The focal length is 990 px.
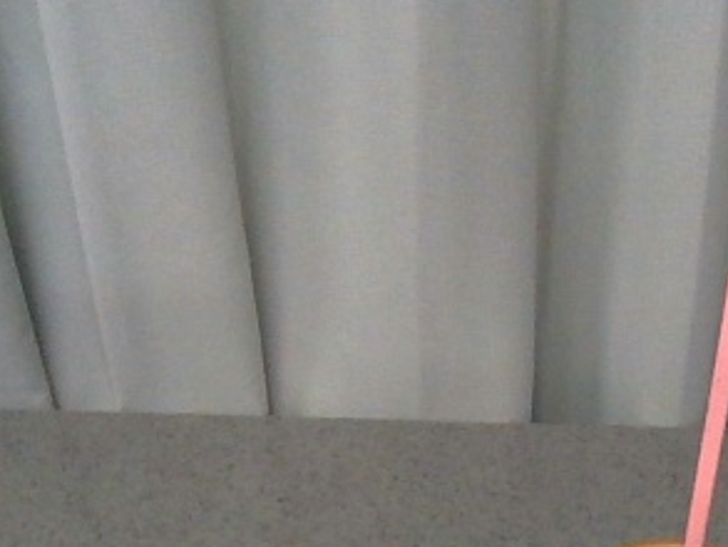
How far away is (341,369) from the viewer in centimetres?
63.1

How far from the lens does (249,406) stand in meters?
0.647

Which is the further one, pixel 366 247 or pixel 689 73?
pixel 366 247

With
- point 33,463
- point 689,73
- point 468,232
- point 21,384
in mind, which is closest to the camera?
point 689,73

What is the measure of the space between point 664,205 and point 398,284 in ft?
0.524

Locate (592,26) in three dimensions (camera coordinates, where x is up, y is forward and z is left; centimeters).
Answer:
(13.5, 54.8, -12.6)

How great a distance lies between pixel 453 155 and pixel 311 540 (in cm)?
22.2

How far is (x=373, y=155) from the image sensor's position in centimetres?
55.7

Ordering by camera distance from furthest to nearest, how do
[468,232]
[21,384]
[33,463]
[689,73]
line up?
[21,384], [33,463], [468,232], [689,73]

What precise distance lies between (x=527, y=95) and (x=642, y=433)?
0.718 ft

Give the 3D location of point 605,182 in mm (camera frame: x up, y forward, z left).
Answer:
(53, 577, -141)

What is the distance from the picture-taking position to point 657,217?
562 millimetres

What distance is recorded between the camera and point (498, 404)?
2.037 ft

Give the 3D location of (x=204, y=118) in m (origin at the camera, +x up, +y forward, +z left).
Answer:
(0.083, 0.558, 0.085)

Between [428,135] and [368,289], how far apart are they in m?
0.106

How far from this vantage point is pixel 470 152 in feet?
1.796

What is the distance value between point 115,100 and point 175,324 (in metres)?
0.141

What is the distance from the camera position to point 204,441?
0.617m

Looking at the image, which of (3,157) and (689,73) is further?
(3,157)

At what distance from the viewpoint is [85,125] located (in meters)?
0.553

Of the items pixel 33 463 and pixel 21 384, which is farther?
pixel 21 384

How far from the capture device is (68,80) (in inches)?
21.29

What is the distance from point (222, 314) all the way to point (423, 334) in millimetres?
123
